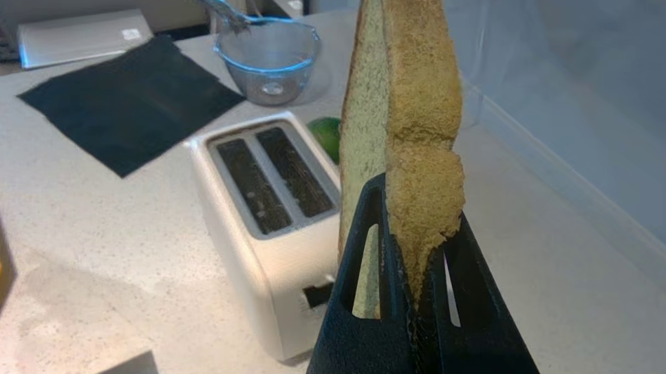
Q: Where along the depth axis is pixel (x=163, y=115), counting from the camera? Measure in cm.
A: 74.3 cm
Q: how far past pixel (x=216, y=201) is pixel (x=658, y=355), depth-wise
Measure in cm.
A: 7.8 cm
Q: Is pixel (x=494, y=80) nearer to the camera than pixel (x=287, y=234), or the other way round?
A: pixel (x=287, y=234)
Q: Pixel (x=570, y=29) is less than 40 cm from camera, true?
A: no
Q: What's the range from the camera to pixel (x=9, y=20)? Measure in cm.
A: 192.0 cm
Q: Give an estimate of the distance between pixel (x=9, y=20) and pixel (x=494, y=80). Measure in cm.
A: 204.5 cm
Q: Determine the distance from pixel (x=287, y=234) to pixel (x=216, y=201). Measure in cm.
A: 7.9 cm
